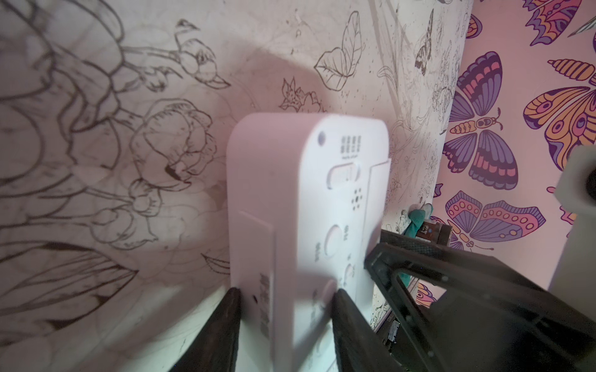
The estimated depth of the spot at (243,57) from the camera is 9.3 cm.
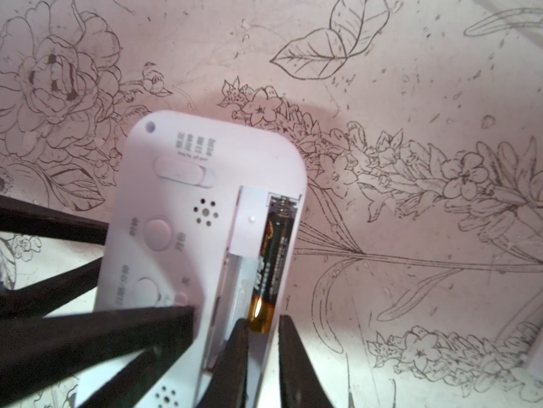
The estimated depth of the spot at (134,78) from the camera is 14.0 cm.
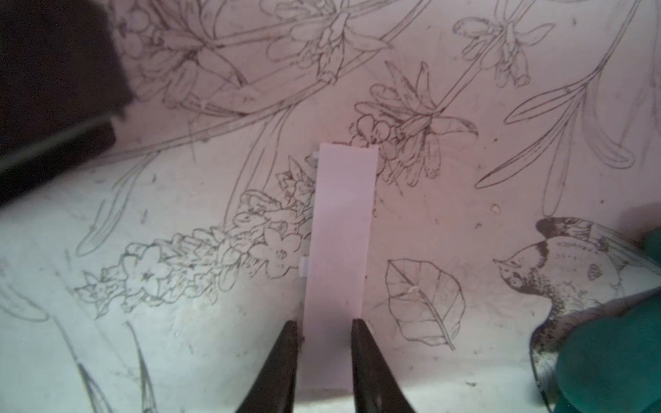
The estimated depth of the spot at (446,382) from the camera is 10.8 cm.
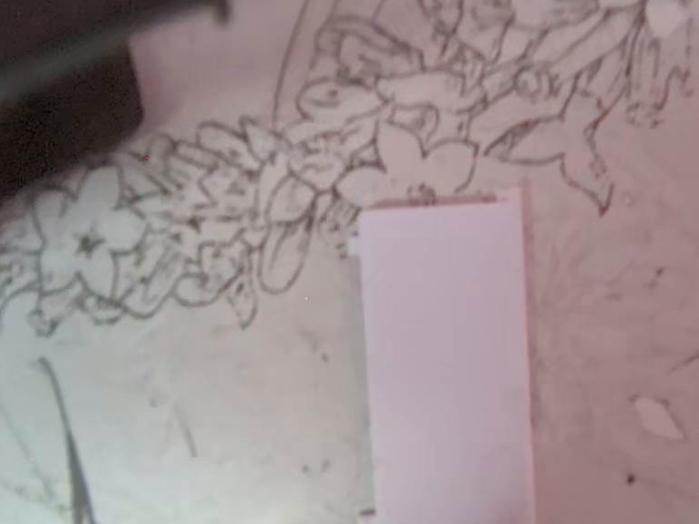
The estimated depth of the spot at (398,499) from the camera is 9.3 cm.
